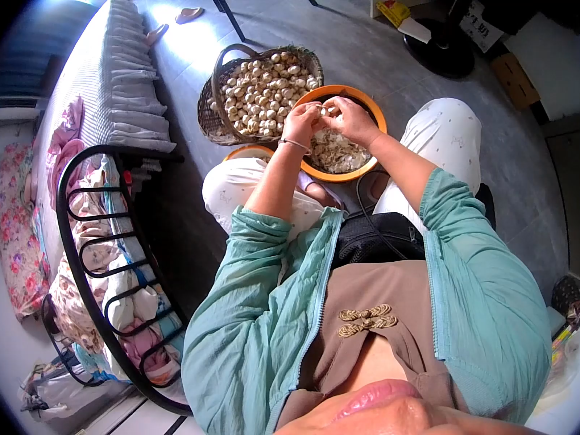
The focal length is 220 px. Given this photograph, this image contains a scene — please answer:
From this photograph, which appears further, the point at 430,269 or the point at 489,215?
the point at 489,215

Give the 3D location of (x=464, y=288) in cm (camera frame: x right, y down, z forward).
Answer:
(16.9, 6.8, 15.9)

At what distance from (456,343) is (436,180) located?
0.261 m

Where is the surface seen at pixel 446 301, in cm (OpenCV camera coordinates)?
(15.0, 8.0, 16.5)

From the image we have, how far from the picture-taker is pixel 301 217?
0.459 metres

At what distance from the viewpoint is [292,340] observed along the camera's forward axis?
0.653 feet

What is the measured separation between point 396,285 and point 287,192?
254 millimetres

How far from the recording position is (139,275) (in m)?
0.519

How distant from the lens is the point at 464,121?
0.938 ft

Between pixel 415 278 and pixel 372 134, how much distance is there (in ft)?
0.891

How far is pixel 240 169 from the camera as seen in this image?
46.1cm

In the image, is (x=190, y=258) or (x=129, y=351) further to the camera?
(x=190, y=258)

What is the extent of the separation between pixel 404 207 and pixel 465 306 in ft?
0.938

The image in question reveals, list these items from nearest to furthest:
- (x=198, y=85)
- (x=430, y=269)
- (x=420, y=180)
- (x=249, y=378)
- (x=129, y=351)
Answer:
(x=249, y=378) → (x=430, y=269) → (x=420, y=180) → (x=129, y=351) → (x=198, y=85)

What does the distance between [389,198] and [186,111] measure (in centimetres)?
106.1

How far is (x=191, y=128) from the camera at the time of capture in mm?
988

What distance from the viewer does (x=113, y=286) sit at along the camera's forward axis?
1.465 ft

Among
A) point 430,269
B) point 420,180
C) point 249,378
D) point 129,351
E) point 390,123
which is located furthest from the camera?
point 390,123

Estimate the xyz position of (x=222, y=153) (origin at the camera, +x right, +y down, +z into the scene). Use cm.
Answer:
(-31.3, -29.8, 97.5)

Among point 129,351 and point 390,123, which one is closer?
point 129,351

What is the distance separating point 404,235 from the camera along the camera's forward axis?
0.340m

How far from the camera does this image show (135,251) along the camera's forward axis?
21.75 inches

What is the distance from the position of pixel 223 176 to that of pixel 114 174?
479 millimetres
